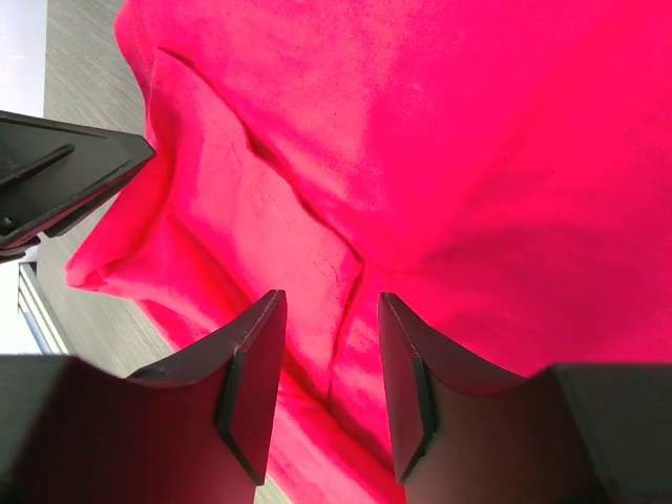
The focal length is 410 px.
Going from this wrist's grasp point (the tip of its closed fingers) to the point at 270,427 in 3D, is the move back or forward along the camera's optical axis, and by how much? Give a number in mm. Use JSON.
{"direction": "back", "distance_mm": 31}

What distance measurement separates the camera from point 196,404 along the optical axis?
0.185 ft

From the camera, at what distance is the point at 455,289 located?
0.477 ft

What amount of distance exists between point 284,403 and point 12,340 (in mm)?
643

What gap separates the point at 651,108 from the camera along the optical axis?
0.344 feet

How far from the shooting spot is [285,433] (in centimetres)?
22.1

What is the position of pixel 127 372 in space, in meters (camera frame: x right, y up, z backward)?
(-0.187, -0.107, -0.363)

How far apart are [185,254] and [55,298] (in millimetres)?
344

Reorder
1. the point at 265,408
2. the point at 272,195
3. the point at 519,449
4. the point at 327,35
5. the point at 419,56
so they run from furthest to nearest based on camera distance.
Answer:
the point at 272,195 > the point at 327,35 > the point at 419,56 > the point at 265,408 > the point at 519,449

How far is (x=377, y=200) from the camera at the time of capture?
162 mm

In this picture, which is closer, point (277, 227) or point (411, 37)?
point (411, 37)

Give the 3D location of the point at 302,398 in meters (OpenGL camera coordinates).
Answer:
(-0.016, -0.069, -0.193)

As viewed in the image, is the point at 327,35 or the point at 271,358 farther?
the point at 327,35

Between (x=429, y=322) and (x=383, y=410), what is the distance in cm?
5.0

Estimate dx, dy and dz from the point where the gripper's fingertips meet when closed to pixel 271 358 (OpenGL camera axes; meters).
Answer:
(-0.016, -0.012, 0.033)

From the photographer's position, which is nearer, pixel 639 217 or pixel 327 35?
pixel 639 217

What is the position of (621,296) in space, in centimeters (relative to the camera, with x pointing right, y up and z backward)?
(7.9, -1.3, -11.4)

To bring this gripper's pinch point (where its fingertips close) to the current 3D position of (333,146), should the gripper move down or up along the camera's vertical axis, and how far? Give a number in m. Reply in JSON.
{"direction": "up", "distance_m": 0.063}

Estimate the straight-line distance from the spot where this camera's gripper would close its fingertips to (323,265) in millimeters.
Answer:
40

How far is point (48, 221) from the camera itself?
7.57 inches

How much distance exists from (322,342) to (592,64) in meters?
0.148

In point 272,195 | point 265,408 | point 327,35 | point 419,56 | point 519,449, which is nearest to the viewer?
point 519,449

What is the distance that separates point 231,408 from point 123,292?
0.209m

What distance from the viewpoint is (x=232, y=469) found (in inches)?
3.07

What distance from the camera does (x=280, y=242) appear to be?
202mm

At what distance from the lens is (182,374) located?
0.071 metres

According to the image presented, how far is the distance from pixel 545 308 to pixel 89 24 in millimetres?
384
